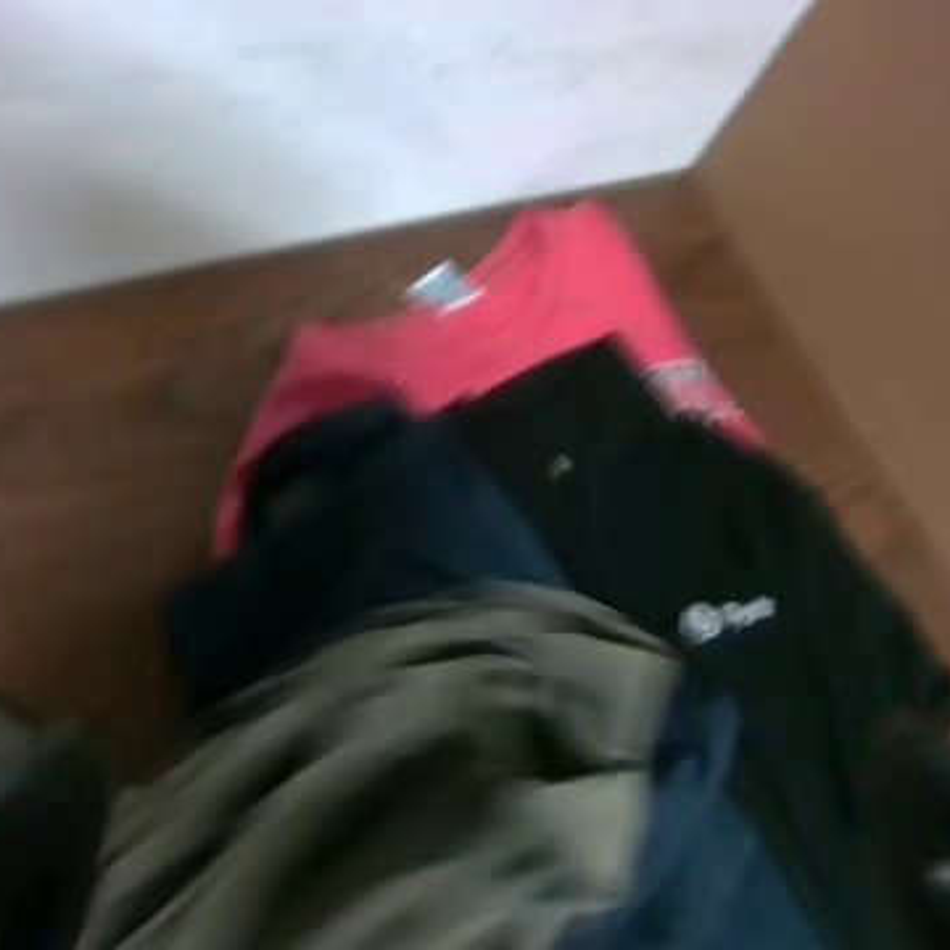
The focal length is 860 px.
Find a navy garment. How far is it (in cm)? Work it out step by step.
Pixel: (381, 526)
Endpoints: (172, 594), (495, 486)
Size in pixels = sqrt((495 - 172)^2 + (594 - 486)^2) = 341 px
Real size: about 17.4 cm
Depth = focal length * real size / size in pixels = 860 * 17.4 / 341 = 43.9 cm
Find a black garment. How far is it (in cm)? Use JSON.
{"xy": [687, 529], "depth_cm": 53.8}
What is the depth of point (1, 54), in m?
0.333
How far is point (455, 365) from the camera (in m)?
0.544
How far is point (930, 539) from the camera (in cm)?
62.1
